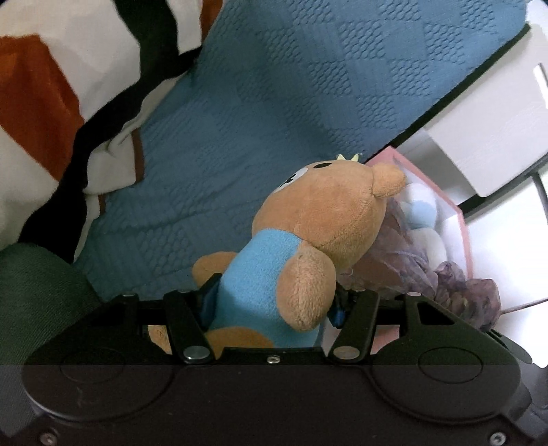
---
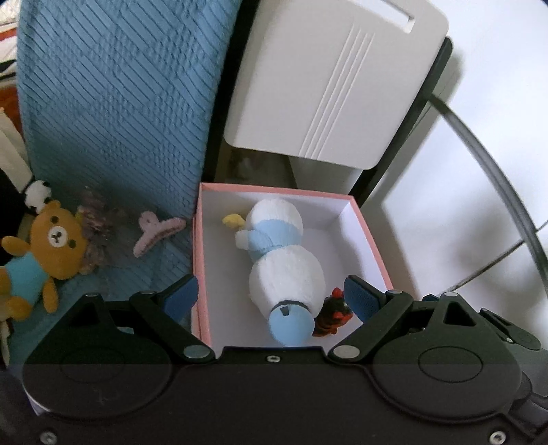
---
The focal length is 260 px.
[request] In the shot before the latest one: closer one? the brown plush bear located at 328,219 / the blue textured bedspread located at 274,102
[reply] That's the brown plush bear.
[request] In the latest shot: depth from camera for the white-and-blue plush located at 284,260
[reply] Approximately 0.404 m.
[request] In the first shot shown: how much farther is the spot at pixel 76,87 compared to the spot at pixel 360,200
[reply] Around 0.043 m, I think.
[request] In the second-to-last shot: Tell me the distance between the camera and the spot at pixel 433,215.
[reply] Somewhere near 0.477 m.
